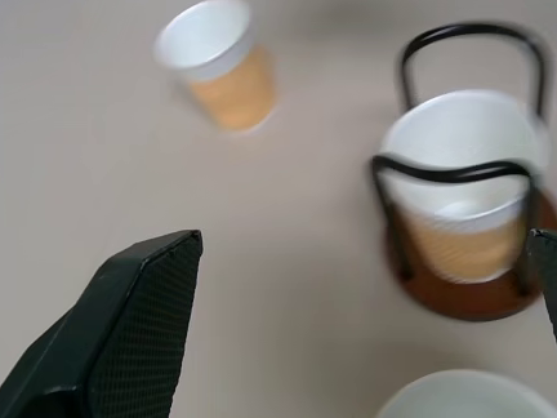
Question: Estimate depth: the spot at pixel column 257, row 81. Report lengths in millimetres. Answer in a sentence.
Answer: The camera sees the spot at pixel column 257, row 81 at a depth of 379 mm.

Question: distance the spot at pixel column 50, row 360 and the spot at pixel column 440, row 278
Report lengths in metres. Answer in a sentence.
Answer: The vector from the spot at pixel column 50, row 360 to the spot at pixel column 440, row 278 has a length of 0.244 m.

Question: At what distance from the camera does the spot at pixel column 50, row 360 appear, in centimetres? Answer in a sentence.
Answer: The spot at pixel column 50, row 360 is at a depth of 6.3 cm.

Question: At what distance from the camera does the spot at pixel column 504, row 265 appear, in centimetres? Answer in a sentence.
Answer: The spot at pixel column 504, row 265 lies at roughly 25.1 cm from the camera.

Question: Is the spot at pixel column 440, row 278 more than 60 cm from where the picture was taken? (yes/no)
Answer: No

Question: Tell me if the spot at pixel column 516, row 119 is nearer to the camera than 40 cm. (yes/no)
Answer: Yes

